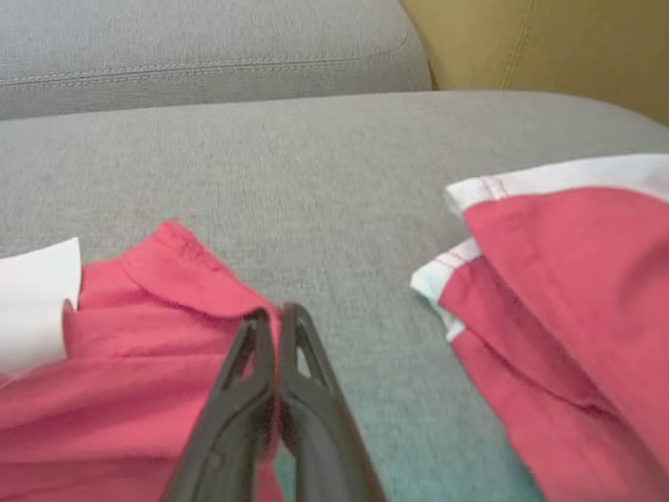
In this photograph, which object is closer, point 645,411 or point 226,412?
point 226,412

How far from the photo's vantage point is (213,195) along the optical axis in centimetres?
20.3

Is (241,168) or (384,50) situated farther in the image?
(384,50)

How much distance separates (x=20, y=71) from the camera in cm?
36.8

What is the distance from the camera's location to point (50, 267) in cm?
12.5

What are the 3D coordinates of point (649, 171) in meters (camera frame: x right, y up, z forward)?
(0.108, 0.027, 0.175)

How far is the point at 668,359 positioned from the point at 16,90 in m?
0.457

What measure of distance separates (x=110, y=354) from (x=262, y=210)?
0.336 ft

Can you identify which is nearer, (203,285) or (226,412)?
(226,412)

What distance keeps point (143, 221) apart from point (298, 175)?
0.075 meters

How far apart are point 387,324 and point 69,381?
100 millimetres

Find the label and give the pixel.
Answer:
(6, 325)

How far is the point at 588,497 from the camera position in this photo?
108 mm

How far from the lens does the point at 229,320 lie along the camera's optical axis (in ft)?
0.376

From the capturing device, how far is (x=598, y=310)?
13.1cm

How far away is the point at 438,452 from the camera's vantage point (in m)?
0.131

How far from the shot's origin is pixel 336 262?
0.585 ft

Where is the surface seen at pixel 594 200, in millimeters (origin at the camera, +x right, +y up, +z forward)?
(81, 16, 159)
